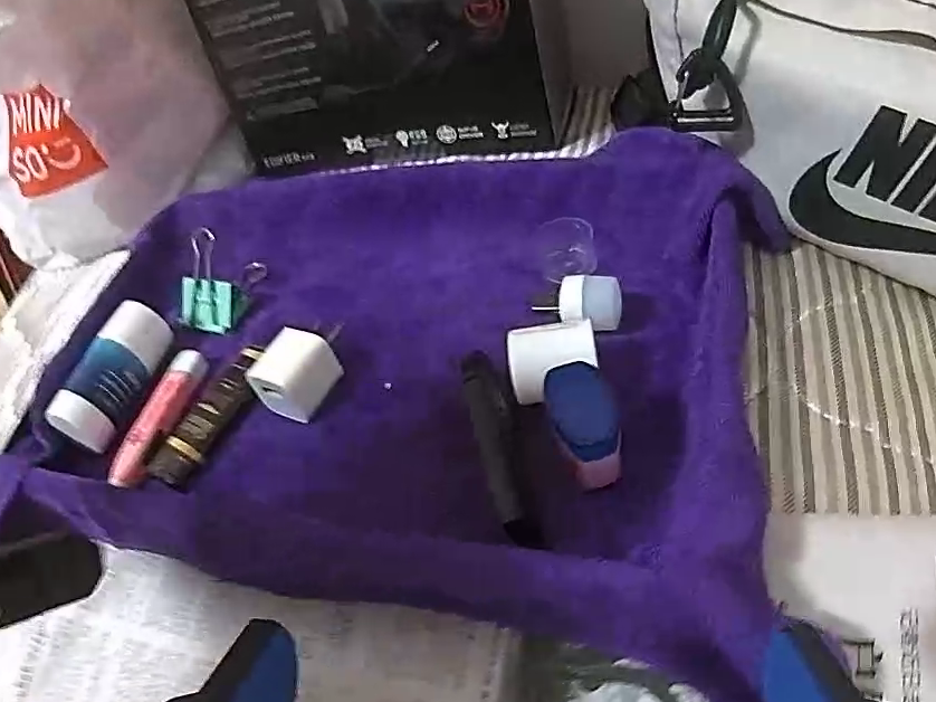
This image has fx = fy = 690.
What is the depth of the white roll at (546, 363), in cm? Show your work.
Physical size ~ 3.1 cm
Edge pixels: (510, 368), (596, 357)
Apparent size = sqrt((596 - 510)**2 + (368 - 357)**2) = 87 px
Depth = focal length * physical size / apparent size = 690 * 3.1 / 87 = 24.6 cm
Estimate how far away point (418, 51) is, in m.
0.338
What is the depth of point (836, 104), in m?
0.222
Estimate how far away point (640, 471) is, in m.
0.237
